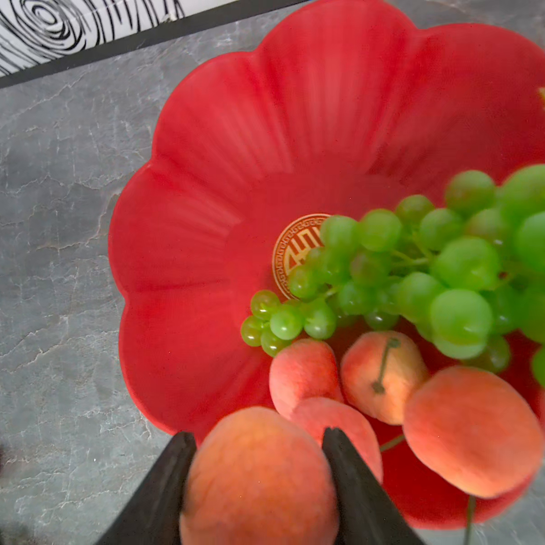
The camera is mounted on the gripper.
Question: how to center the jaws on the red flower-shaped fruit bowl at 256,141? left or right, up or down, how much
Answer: 0.2 centimetres right, 6.7 centimetres up

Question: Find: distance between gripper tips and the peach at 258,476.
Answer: 2.5 centimetres

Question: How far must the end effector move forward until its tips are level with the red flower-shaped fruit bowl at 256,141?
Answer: 16.3 centimetres

